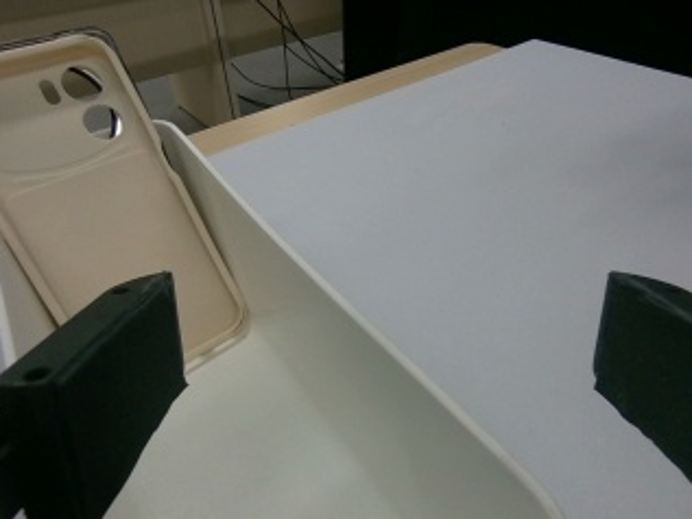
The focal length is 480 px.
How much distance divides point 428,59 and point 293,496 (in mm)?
618

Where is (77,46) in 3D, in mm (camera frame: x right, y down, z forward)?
(-133, -106, 235)

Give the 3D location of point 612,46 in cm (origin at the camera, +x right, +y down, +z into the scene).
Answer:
(61.3, -49.0, 107.5)

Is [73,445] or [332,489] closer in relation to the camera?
[73,445]

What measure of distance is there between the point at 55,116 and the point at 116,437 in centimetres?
21.4

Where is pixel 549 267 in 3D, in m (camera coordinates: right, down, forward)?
(0.129, 0.005, 0.299)

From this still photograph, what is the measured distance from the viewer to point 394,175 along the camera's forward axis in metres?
0.389

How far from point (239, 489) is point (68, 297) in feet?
0.399

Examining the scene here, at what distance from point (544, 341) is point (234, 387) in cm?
16.6

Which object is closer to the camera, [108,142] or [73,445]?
[73,445]

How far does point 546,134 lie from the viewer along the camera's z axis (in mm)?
437

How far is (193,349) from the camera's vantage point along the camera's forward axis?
0.253 metres

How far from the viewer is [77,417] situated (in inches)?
2.51

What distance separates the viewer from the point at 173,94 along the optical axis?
222.8 centimetres

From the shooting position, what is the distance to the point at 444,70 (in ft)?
2.044

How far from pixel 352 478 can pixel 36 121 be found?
0.726 ft

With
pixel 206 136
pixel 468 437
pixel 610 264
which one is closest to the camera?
pixel 468 437

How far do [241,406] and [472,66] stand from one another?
510 mm

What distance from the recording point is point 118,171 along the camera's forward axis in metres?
0.242

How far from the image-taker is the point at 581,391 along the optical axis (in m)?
0.231

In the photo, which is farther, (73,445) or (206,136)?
(206,136)

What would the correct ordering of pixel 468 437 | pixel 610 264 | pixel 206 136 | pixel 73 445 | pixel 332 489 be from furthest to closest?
pixel 206 136 → pixel 610 264 → pixel 332 489 → pixel 468 437 → pixel 73 445

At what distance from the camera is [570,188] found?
0.367 m
